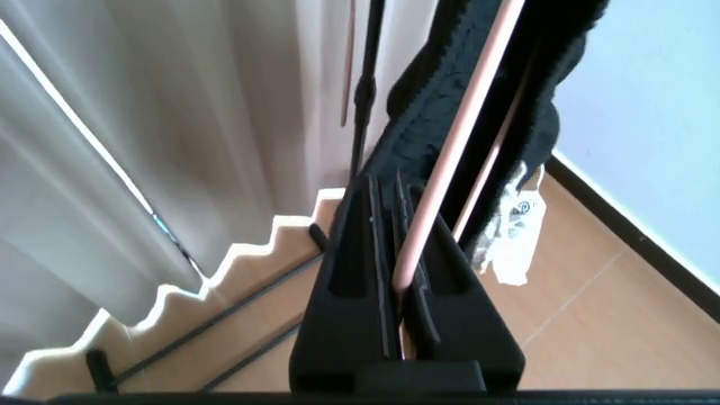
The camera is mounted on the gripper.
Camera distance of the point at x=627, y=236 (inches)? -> ~55.9 in
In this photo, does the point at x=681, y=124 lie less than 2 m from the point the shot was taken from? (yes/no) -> Yes
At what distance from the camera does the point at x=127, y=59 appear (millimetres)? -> ~637 mm
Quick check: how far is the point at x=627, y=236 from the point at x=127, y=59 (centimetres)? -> ~169.3 cm
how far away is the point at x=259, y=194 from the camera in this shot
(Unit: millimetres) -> ~1153 mm
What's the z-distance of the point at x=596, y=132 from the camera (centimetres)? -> ~135.7 cm
